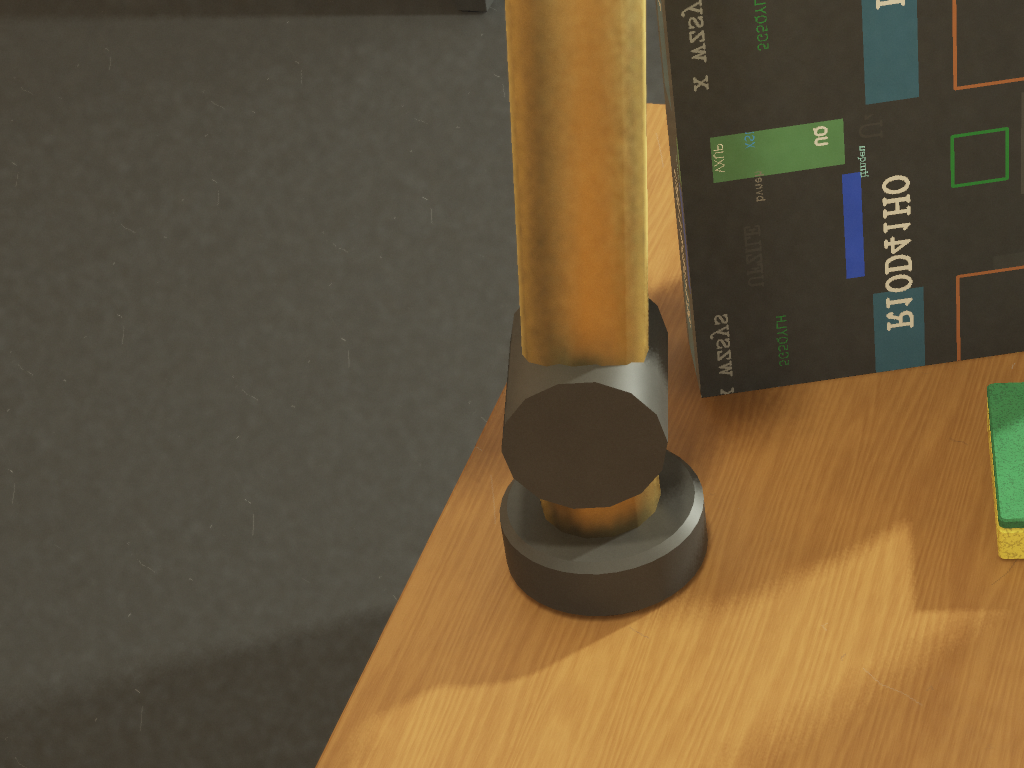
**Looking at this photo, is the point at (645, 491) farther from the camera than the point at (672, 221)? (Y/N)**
N

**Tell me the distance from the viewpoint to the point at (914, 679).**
114.6 cm or so.

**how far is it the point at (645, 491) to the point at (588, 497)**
Straight line: 4.0 cm.

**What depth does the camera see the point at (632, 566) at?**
It's 118.1 cm away.

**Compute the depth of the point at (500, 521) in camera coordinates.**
The camera is 121.8 cm from the point at (500, 521).

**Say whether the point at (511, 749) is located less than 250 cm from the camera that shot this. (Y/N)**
Y

